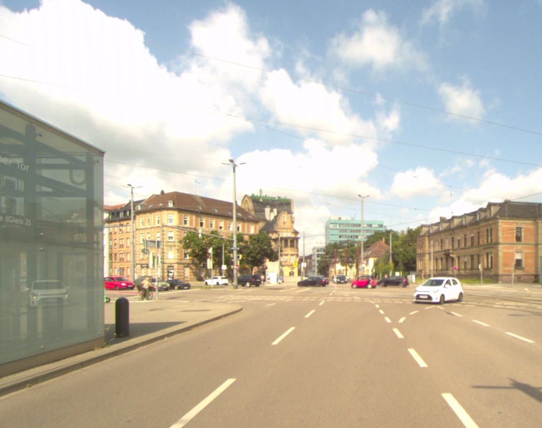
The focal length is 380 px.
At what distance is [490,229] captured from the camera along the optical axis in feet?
186

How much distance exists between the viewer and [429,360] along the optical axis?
6401 millimetres

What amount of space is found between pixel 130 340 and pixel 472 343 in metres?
8.72

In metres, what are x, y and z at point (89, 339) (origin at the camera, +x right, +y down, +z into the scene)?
(-3.52, 2.61, 8.49)

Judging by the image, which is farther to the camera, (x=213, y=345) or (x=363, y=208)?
(x=363, y=208)

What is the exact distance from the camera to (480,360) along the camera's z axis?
617 centimetres

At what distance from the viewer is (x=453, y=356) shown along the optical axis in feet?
21.7

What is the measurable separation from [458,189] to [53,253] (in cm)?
1938

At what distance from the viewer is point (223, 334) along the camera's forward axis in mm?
11398

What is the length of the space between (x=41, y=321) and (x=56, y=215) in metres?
1.90

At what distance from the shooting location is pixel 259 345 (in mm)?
9298

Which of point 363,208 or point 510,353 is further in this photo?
point 363,208

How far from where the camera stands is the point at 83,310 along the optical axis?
8.43m

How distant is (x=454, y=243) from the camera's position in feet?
231

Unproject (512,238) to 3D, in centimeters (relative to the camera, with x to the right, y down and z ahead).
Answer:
(3788, 327, 5226)

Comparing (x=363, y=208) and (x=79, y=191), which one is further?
(x=363, y=208)

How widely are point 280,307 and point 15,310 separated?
14.6 meters

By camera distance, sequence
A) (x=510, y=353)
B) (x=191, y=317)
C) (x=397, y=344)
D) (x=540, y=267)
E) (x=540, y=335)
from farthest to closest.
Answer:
(x=540, y=267), (x=191, y=317), (x=540, y=335), (x=397, y=344), (x=510, y=353)

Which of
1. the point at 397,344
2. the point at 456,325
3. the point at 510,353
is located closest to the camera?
the point at 510,353

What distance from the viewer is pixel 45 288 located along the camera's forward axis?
760cm

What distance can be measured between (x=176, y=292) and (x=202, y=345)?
30.1 meters

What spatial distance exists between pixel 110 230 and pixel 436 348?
8.12 meters

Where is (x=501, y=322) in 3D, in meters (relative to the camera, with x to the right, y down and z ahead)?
(7.95, 3.63, 11.20)
